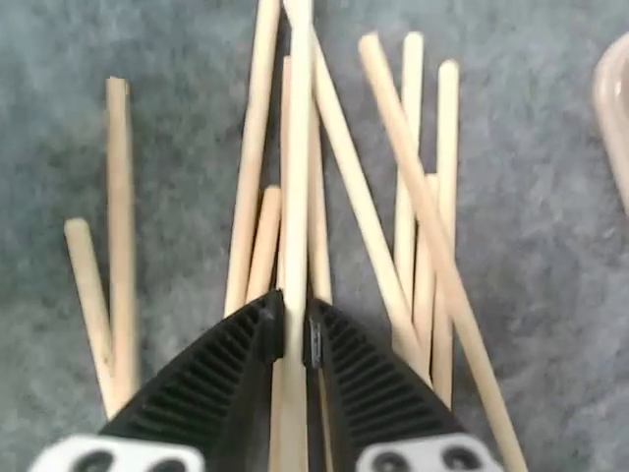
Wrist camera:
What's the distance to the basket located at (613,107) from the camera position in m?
0.135
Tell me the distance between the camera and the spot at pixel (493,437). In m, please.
0.143
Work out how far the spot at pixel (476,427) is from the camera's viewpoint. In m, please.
0.142
